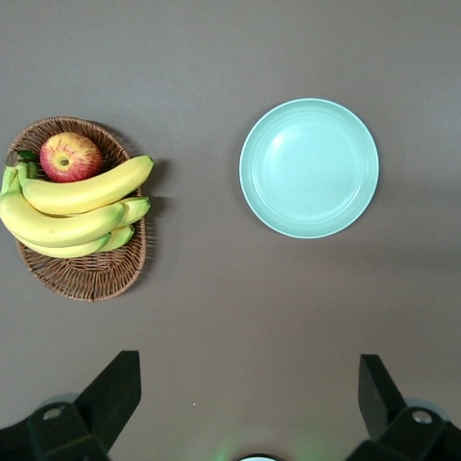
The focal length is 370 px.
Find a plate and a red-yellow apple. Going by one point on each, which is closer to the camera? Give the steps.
Plate: pixel (307, 165), depth ≈ 55.1 cm
Red-yellow apple: pixel (71, 157), depth ≈ 49.6 cm
Depths: 49.6 < 55.1
Closer to the camera: red-yellow apple
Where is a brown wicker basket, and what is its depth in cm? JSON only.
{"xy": [99, 276], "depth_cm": 59.9}
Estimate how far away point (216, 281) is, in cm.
60.7
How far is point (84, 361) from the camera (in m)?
0.66
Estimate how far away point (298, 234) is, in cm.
56.3
